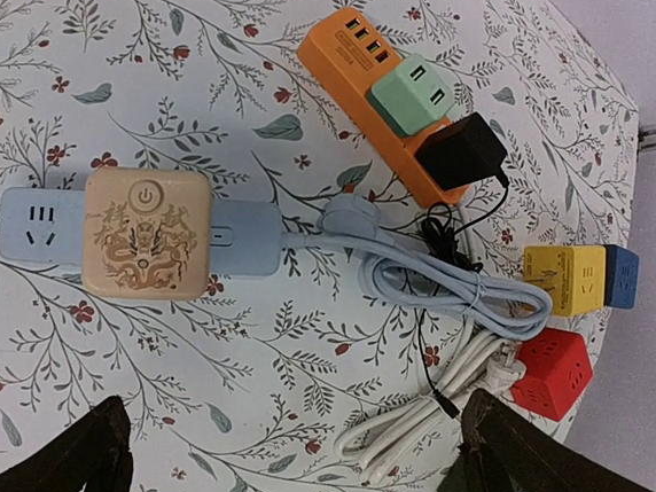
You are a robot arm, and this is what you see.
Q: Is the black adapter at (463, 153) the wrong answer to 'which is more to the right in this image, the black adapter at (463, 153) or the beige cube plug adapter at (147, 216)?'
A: no
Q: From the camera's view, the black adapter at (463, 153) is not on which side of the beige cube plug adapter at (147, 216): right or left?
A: left
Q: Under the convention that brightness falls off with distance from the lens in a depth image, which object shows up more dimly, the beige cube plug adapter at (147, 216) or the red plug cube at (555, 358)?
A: the red plug cube
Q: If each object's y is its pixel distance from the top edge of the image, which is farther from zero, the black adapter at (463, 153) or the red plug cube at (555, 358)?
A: the red plug cube
